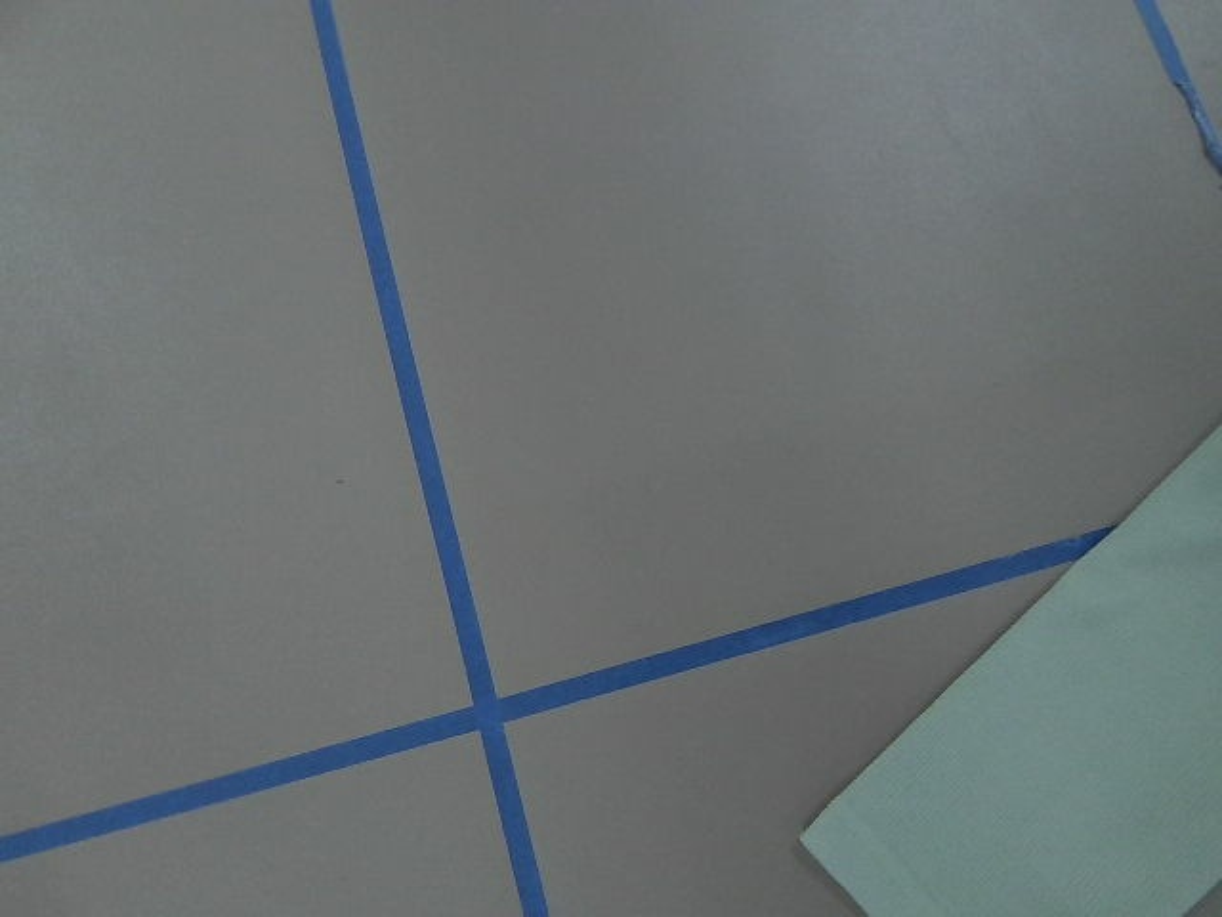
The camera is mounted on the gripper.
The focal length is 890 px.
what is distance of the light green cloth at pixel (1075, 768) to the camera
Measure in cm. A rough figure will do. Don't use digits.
thirty-seven centimetres
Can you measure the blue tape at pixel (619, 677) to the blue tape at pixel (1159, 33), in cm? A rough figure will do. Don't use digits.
forty-one centimetres
